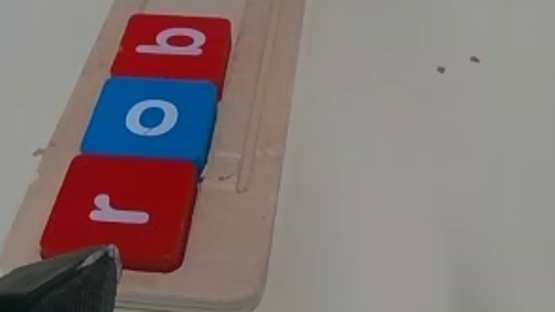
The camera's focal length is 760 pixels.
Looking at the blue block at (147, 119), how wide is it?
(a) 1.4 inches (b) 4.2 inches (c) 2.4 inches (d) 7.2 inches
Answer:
(a)
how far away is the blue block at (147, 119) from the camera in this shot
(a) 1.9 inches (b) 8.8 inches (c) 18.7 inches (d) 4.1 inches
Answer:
(b)
